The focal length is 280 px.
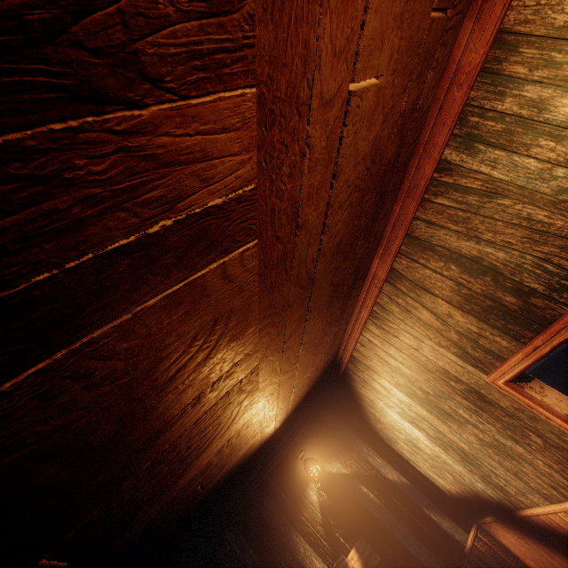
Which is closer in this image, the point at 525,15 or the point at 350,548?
the point at 525,15

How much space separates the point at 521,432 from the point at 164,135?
4387 mm

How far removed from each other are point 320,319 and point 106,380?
6.98ft

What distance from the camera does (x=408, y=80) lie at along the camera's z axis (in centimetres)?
168

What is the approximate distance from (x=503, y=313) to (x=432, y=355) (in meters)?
1.06

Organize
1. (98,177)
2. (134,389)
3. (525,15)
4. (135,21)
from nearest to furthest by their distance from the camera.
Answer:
(135,21)
(98,177)
(134,389)
(525,15)

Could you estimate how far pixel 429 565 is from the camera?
13.9 ft

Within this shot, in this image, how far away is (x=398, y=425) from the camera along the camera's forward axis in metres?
4.80

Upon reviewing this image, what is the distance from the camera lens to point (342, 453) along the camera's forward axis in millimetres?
5199

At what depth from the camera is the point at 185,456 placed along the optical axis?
2180 mm

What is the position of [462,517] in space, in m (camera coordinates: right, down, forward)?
(2.93, 3.84, 4.66)

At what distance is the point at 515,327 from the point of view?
105 inches

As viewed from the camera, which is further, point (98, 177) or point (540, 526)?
point (540, 526)

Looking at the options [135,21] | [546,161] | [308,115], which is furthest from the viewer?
[546,161]

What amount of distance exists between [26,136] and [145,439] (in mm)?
1573

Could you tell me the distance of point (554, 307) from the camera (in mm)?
2357

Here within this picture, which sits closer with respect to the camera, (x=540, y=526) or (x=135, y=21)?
(x=135, y=21)

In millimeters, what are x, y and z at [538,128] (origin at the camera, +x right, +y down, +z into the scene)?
(1694, -1037, 1892)

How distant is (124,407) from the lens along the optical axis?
1.31 metres

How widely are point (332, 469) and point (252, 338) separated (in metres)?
4.36

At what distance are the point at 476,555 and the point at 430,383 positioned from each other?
301cm

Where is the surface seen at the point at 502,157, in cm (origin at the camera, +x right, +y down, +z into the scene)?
(161, -93, 209)

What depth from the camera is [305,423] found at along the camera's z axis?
17.9 feet
